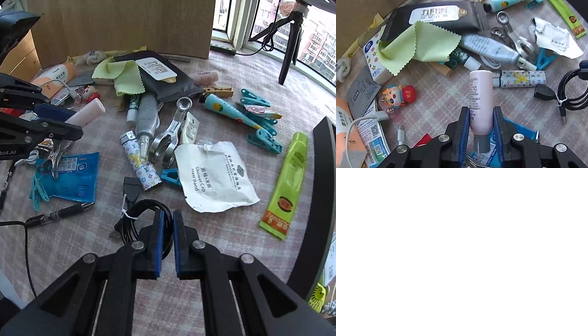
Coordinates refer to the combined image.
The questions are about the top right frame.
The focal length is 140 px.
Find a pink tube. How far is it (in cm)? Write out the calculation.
Location: (480, 99)
Edges: (469, 112), (493, 111)
Size in pixels = √((493 - 469)² + (112 - 111)²) = 24 px
Real size ≈ 1.9 cm
Depth = focal length × real size / size in pixels = 140 × 1.9 / 24 = 11.1 cm
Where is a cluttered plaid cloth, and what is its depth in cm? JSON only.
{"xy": [529, 101], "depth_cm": 18.0}
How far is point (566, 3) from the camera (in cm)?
26.1
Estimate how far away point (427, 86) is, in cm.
17.7
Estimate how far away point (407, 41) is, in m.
0.145
